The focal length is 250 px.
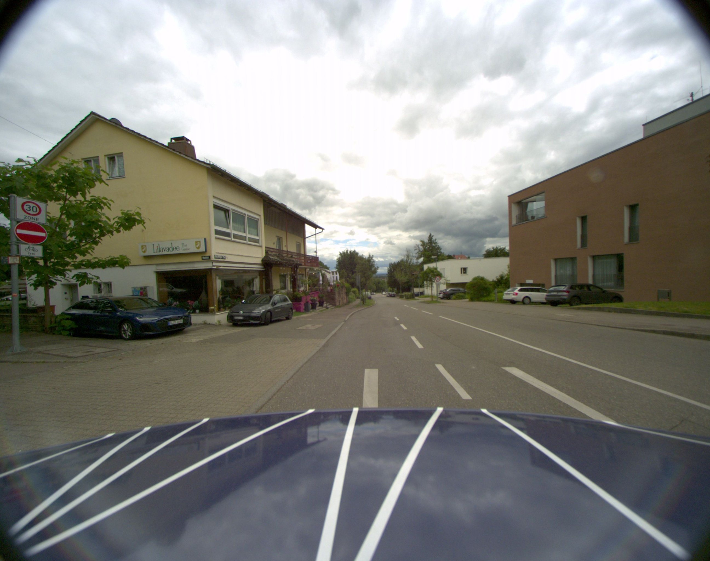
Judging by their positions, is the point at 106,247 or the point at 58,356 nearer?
the point at 58,356

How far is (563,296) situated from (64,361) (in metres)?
22.3

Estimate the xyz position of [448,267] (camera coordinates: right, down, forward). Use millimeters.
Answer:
(19051, -3260, 51518)

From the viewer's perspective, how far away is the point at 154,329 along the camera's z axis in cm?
813

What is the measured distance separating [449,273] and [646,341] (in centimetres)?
4491

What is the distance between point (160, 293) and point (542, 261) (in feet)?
96.9

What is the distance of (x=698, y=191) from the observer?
45.3 feet

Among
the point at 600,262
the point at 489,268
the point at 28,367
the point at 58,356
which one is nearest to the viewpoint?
the point at 28,367

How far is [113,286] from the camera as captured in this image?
1222 cm

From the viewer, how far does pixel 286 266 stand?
57.5 feet

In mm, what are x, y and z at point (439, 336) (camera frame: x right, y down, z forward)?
(2754, 1768, 8295)

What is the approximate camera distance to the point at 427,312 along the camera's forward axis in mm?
17505

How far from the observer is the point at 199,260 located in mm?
11252

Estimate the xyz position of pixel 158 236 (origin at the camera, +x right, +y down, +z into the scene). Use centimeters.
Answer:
(-921, -217, 1160)

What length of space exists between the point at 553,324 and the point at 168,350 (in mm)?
14373

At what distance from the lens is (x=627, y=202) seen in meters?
17.0

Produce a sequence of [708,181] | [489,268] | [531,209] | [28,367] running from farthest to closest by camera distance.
[489,268]
[531,209]
[708,181]
[28,367]

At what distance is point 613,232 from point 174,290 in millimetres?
29631

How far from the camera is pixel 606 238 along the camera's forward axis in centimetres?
1826

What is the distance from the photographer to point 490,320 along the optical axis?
1243 cm

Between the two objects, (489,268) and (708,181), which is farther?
(489,268)

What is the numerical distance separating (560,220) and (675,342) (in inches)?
732
